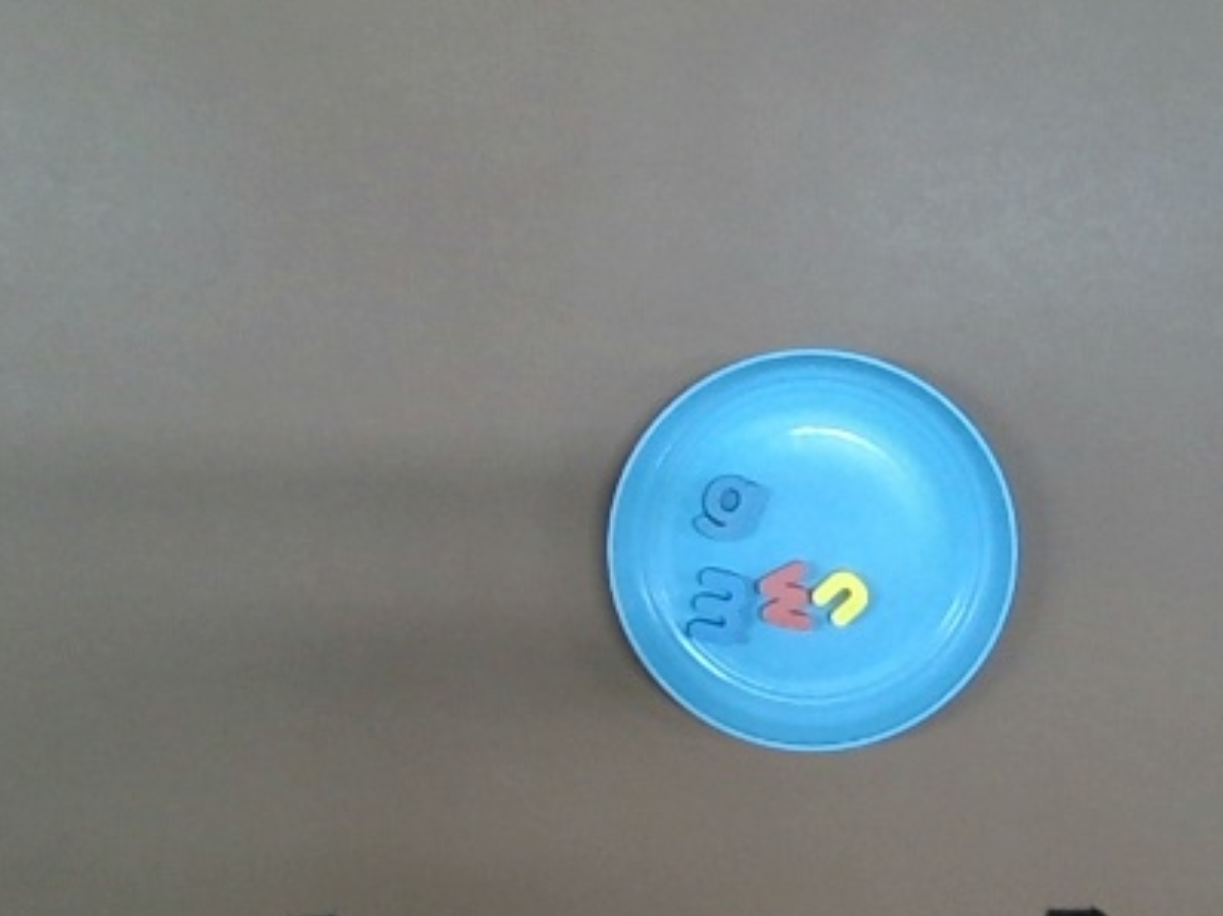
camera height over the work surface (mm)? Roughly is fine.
It's 583 millimetres up.
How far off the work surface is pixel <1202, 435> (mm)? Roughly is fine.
It's 0 millimetres up.
